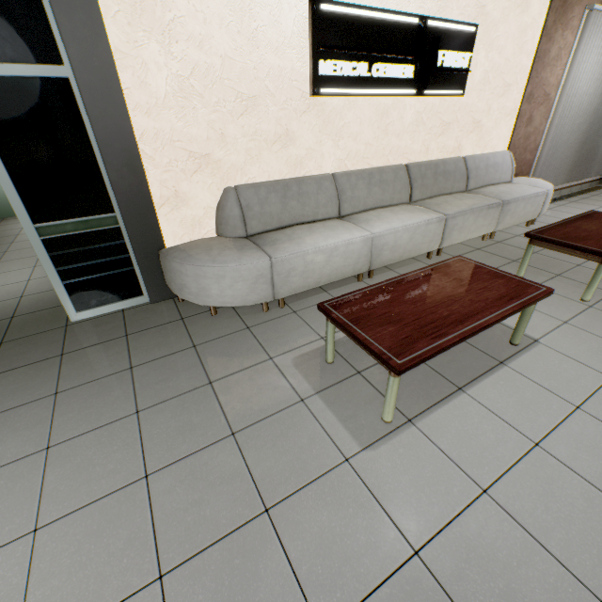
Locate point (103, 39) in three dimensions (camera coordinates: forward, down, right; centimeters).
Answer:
(222, -193, -146)

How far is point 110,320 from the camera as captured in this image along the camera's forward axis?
9.88 ft

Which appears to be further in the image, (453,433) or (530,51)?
(530,51)

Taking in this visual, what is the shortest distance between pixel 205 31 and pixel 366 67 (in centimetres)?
168

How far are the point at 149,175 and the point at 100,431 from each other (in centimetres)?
215

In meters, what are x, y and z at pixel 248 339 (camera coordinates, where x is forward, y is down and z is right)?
(2.69, 0.34, -0.47)

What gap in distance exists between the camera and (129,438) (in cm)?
187

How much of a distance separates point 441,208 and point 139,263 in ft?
12.1

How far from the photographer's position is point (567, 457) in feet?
5.54

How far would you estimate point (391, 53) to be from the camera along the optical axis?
329 centimetres

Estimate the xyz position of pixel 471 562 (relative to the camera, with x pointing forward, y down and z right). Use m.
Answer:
(1.31, 1.14, 0.74)

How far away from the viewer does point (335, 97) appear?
3.32 metres

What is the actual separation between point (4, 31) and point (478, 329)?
3701 millimetres

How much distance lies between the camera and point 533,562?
130cm

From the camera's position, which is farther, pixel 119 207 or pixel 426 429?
pixel 119 207

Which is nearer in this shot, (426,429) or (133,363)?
(426,429)

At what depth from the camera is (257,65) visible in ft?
9.22

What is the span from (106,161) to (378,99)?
303 cm

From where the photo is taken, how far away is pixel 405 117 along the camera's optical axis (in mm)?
3896

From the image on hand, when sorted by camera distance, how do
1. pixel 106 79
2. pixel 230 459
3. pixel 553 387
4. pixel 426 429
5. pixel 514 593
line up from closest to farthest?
1. pixel 514 593
2. pixel 230 459
3. pixel 426 429
4. pixel 553 387
5. pixel 106 79

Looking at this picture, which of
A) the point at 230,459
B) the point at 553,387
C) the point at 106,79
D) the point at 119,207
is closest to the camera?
the point at 230,459

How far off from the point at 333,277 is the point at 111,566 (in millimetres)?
2658

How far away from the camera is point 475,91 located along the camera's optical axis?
4.31 meters
